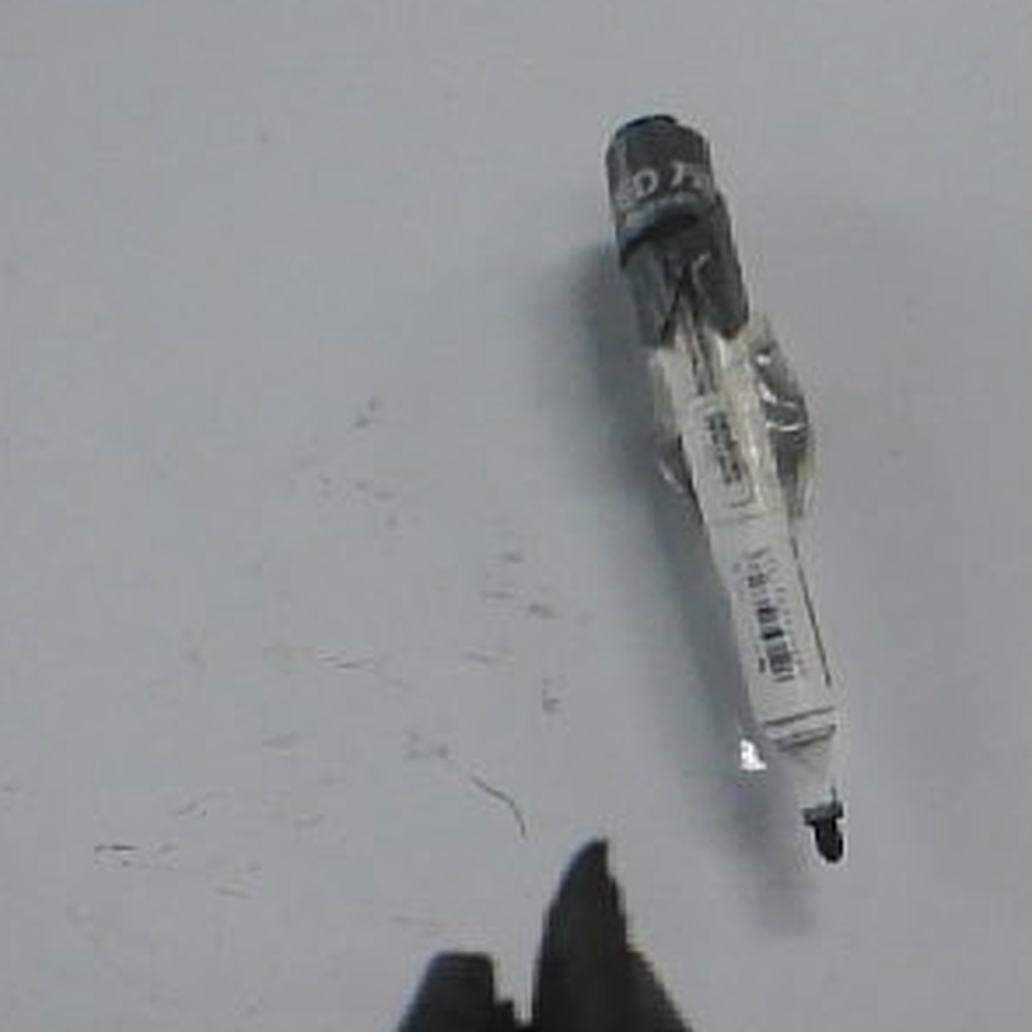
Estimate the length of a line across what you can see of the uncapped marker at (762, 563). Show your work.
Actual span ~ 13.7 cm
Opposite edges: (663, 118), (829, 863)
Span in pixels = sqrt((829 - 663)**2 + (863 - 118)**2) = 763 px
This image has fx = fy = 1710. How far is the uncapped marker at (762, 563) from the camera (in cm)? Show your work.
Depth = focal length * actual span / span in pixels = 1710 * 13.7 / 763 = 30.7 cm
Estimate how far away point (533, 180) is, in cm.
34.2
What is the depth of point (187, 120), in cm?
34.8
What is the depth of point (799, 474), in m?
0.319
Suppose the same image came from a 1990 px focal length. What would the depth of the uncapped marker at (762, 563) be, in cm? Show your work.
Depth = focal length * actual span / span in pixels = 1990 * 13.7 / 763 = 35.7 cm
